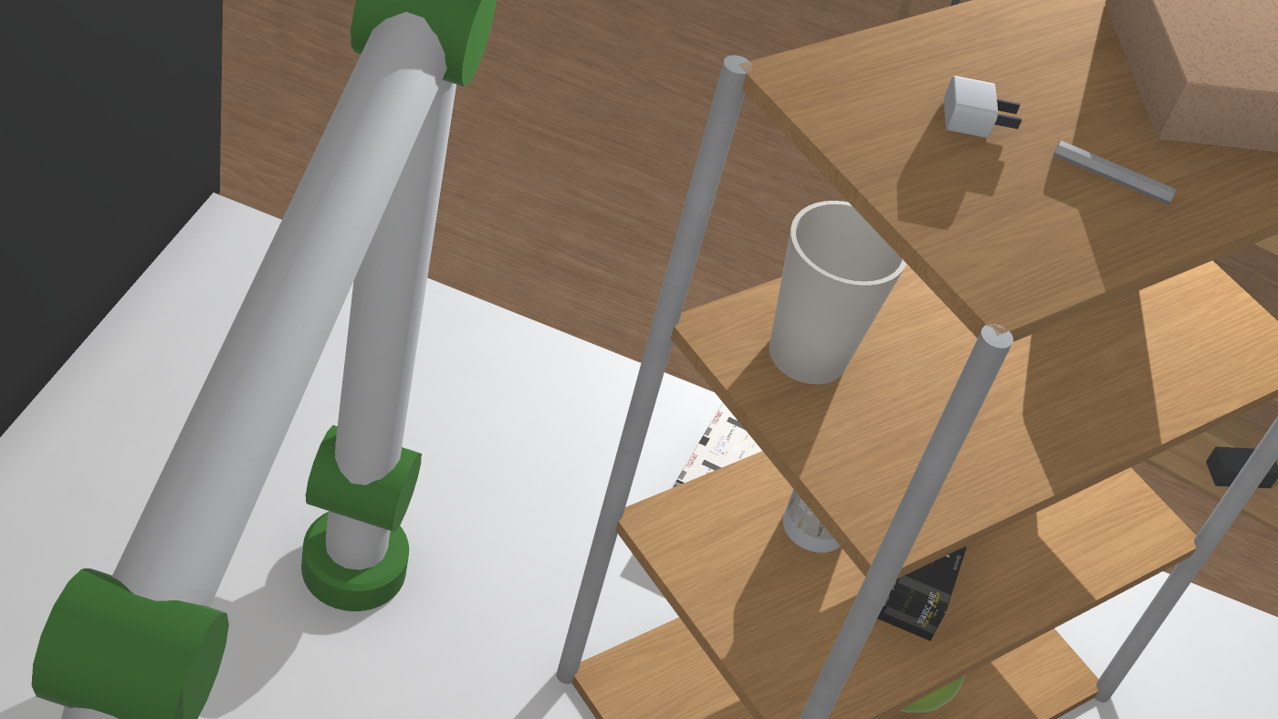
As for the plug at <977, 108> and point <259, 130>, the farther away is point <259, 130>.
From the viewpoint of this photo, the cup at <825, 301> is 1.0 meters away.
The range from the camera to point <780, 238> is 2.9 meters.
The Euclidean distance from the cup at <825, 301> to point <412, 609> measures 0.5 meters.
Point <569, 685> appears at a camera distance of 1.4 meters.
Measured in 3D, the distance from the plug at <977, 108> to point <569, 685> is 0.6 meters.
